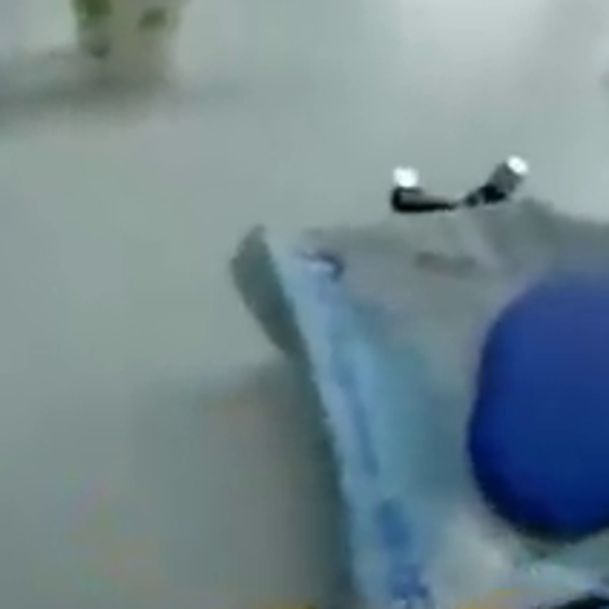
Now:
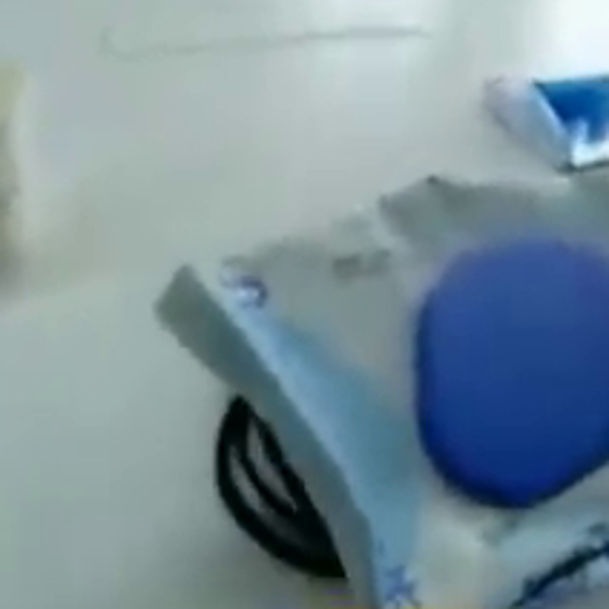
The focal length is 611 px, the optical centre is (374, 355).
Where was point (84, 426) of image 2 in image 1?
[228, 244]
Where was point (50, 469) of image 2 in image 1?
[182, 279]
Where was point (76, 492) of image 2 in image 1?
[211, 307]
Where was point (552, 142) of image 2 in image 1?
out of view
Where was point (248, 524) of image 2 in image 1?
hidden
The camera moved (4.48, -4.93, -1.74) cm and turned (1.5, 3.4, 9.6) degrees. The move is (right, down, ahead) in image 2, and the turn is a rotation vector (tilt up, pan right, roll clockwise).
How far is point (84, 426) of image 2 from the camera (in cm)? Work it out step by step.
In image 1: (228, 244)
Lens distortion: too large to triangulate
Depth by eye: about 21.2 cm
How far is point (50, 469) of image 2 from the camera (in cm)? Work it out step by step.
In image 1: (182, 279)
Lens distortion: too large to triangulate
Depth by eye: about 19.8 cm
